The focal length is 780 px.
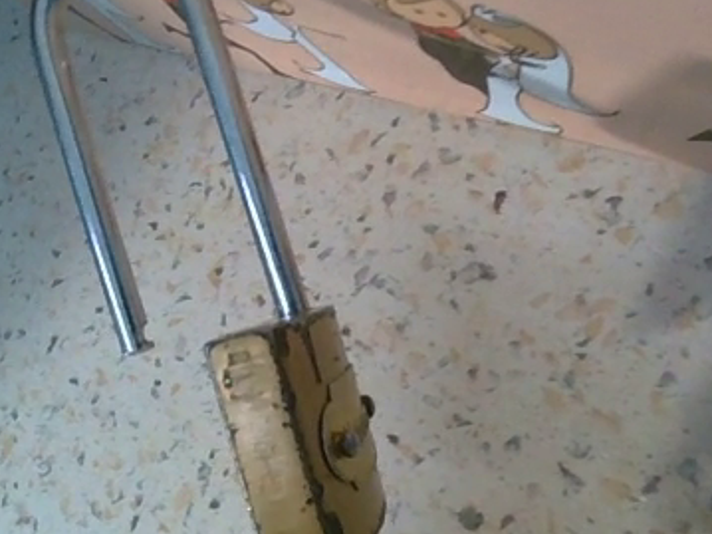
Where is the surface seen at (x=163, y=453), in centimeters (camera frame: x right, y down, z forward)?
(-3.6, 3.5, 14.3)

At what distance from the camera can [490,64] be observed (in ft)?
0.343

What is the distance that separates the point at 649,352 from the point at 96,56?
151mm

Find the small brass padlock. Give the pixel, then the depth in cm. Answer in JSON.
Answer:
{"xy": [298, 449], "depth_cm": 7.8}

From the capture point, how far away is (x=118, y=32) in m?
0.182

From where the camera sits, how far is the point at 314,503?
77mm

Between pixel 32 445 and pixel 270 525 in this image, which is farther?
pixel 32 445

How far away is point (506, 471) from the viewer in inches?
4.28

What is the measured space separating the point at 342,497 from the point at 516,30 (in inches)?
2.22

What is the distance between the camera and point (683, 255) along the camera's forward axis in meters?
0.106

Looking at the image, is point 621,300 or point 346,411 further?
point 621,300

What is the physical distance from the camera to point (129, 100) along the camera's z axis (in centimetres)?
18.2

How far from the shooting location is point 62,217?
181 millimetres

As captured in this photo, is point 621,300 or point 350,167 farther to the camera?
point 350,167

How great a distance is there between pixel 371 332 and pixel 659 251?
4.6cm

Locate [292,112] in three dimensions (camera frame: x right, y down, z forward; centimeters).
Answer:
(-1.2, -3.0, 15.3)

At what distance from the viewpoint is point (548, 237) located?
117mm

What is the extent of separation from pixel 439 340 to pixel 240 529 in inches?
1.84
